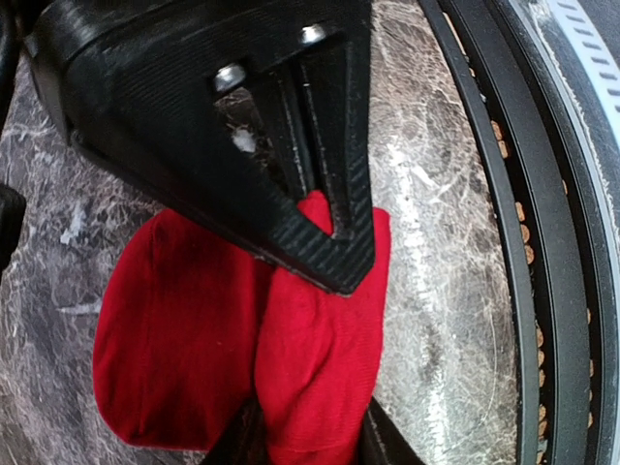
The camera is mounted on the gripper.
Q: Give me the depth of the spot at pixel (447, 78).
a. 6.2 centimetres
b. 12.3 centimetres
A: b
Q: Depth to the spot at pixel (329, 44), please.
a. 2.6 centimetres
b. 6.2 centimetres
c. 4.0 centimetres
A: b
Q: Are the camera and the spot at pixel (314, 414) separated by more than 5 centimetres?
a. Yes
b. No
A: a
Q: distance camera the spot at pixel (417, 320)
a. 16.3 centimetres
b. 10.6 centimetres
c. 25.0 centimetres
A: b
